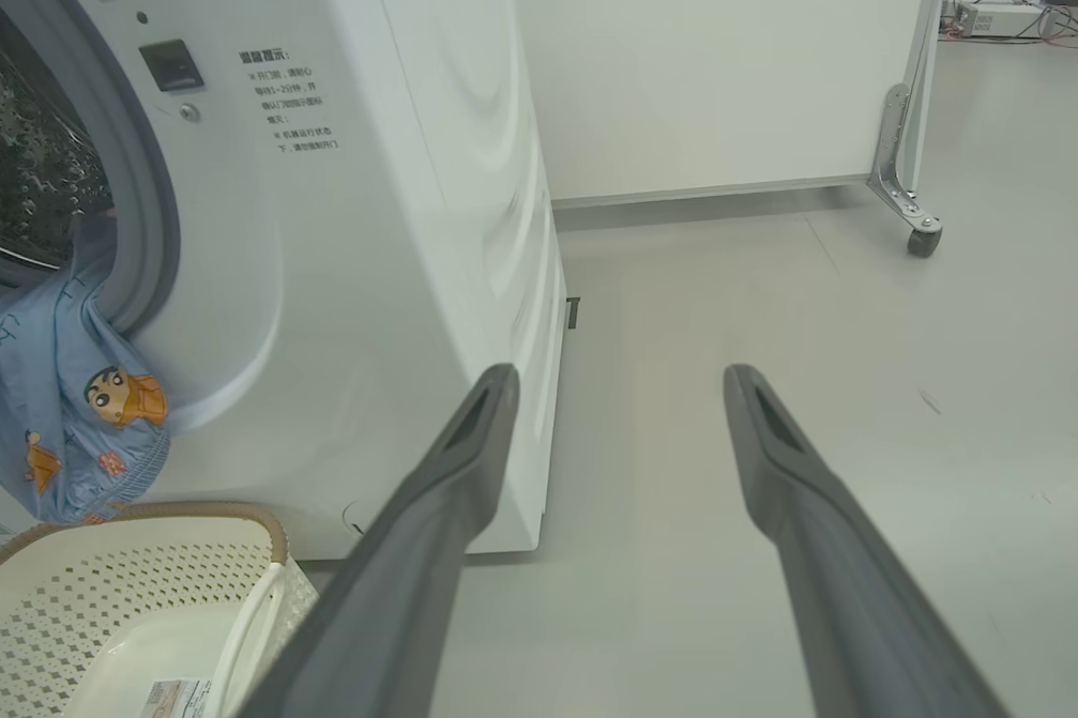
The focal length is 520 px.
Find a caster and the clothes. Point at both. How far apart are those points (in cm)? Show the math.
Caster: at (921, 238), depth ~ 88.4 cm
Clothes: at (65, 418), depth ~ 35.0 cm
Offset in the image plane ~ 96.2 cm
Depth offset = 88.4 - 35.0 = 53.4 cm
Straight-line distance = sqrt(offset in the image plane**2 + depth offset**2) = sqrt(96.2**2 + 53.4**2) = 110.0 cm
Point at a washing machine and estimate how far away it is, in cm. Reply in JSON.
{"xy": [396, 216], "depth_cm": 28.2}
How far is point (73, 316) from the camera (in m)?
0.342
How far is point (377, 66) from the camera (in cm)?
25.3
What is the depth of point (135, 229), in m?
0.304
